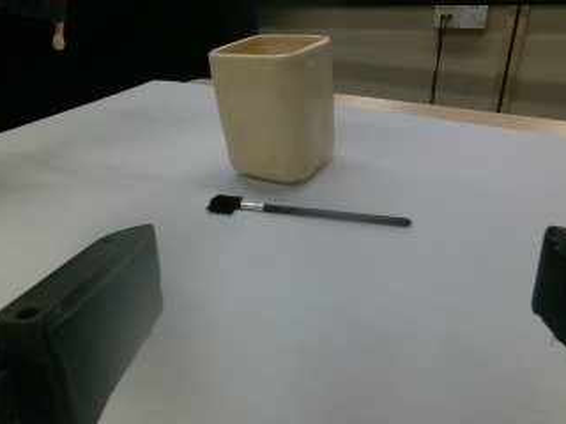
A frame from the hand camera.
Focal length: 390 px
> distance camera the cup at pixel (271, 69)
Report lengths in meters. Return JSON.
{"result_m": 0.279}
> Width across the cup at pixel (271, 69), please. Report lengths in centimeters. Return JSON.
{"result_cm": 9.7}
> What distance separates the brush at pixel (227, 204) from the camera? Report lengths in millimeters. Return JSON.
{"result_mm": 317}
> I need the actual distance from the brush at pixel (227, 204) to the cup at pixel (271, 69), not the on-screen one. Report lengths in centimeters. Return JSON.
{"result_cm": 11.2}
